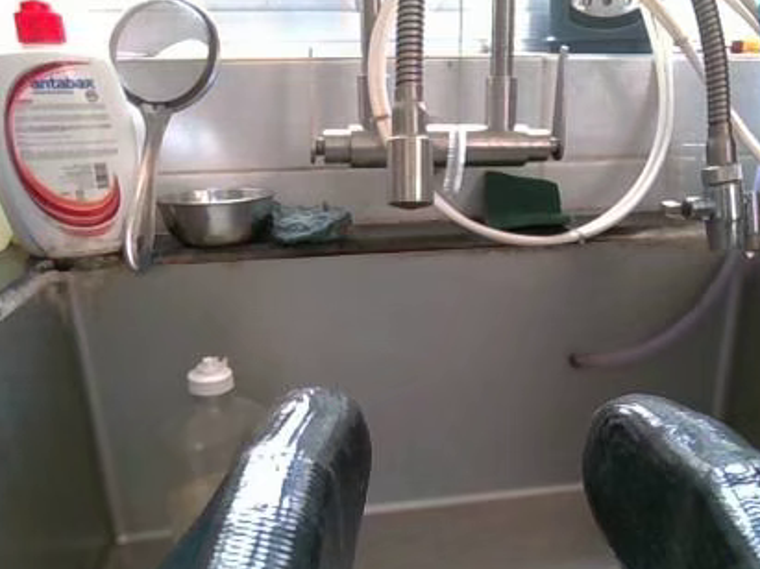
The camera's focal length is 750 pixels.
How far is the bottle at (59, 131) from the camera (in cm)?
46.9
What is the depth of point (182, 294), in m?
0.527
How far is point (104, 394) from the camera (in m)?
0.539
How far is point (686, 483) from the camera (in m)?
0.074
